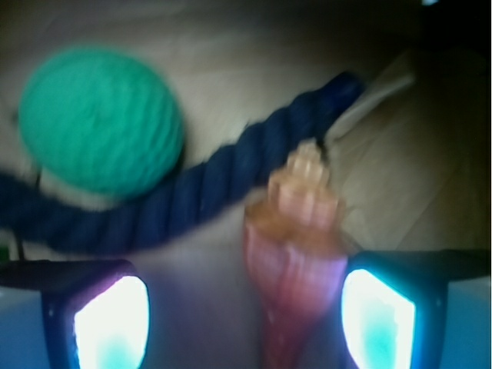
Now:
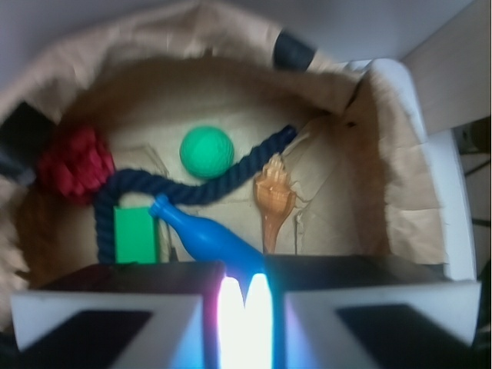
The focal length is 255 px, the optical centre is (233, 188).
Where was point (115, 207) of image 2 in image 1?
out of view
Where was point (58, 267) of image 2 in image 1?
out of view
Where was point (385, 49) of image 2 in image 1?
out of view
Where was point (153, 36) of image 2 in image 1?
out of view
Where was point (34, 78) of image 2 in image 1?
out of view
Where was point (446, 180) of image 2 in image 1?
out of view
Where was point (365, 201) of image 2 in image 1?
out of view
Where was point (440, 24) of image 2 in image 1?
out of view
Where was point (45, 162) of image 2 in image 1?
out of view
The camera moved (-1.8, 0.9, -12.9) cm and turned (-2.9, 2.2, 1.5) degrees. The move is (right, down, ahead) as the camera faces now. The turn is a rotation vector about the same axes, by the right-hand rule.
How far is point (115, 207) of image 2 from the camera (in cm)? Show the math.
In image 1: out of view, so can't triangulate
Depth by eye ~ 18.6 cm
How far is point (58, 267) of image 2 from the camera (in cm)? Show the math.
In image 1: out of view, so can't triangulate
Depth by eye ~ 18.8 cm
